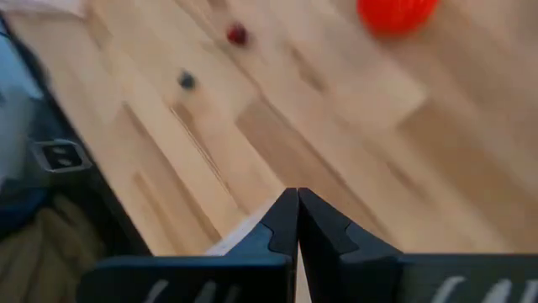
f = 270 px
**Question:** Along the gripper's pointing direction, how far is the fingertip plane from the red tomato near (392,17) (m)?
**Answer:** approx. 0.102 m

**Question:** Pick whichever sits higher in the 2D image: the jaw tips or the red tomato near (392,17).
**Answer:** the red tomato near (392,17)

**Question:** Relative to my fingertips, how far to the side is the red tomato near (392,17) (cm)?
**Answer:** 6.7 cm to the right

